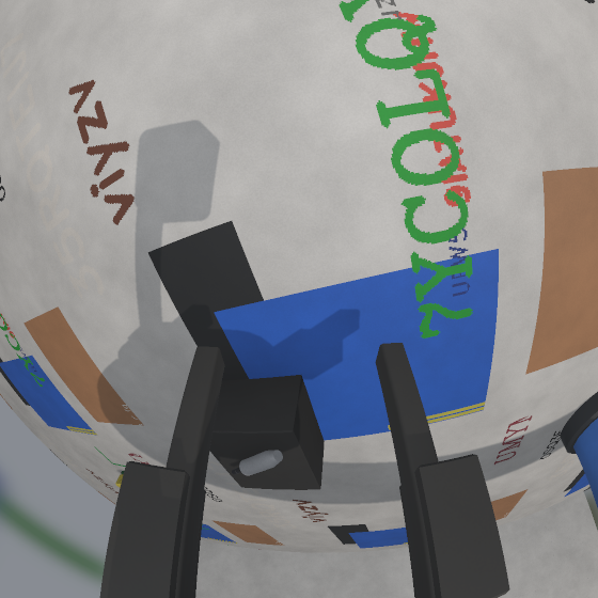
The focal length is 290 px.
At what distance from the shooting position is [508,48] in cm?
7.1

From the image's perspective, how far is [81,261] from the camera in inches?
5.90

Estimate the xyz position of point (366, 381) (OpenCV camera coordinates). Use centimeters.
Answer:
(4.1, 5.0, 16.9)

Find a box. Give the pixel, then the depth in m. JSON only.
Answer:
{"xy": [269, 427], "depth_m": 0.140}

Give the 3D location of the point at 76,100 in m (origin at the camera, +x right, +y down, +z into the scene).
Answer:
(-0.120, -0.107, 0.100)

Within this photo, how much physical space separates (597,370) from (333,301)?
237mm

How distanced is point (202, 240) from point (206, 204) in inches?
0.73

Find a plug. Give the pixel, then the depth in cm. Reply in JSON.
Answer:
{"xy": [258, 462], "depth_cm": 14.0}

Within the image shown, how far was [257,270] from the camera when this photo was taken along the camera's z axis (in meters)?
0.141

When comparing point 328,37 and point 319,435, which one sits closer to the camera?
point 328,37

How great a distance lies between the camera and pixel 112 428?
0.251 meters

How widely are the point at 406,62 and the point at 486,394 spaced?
7.87 inches

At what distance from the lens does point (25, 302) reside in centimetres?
17.8

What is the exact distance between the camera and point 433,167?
10.7 centimetres

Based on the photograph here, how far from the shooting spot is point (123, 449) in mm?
274

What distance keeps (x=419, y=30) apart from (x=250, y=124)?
0.084 metres

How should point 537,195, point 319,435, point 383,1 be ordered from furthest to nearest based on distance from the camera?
point 319,435
point 537,195
point 383,1

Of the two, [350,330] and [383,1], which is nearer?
[383,1]

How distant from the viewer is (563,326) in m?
0.134
